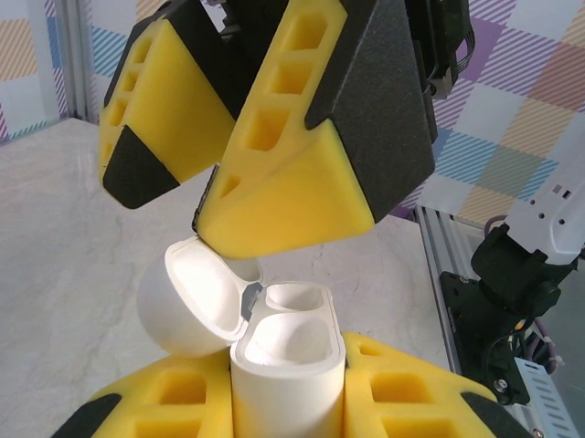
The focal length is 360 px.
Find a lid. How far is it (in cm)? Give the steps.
Pixel: (197, 294)
Endpoints: (144, 278), (247, 319)
Span in pixels = sqrt((247 - 144)^2 + (319 - 278)^2) = 111 px
Physical span ≈ 2.2 cm
Distance = focal length * physical span / span in pixels = 360 * 2.2 / 111 = 7.1 cm
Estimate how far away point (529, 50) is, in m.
0.57
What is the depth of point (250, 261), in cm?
9.3
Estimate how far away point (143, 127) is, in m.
0.12
